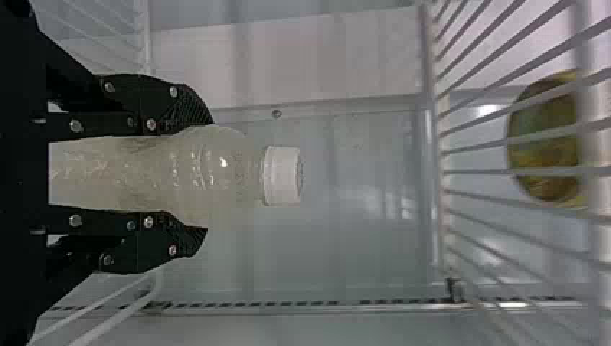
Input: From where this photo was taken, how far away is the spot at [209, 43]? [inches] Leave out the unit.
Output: 12.2
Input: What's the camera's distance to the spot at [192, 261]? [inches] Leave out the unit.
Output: 13.1
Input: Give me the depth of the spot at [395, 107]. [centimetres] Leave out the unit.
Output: 31.1
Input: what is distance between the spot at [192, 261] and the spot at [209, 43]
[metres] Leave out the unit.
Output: 0.225
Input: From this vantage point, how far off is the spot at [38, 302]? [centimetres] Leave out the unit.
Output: 8.9
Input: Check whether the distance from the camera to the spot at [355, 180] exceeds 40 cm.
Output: nope
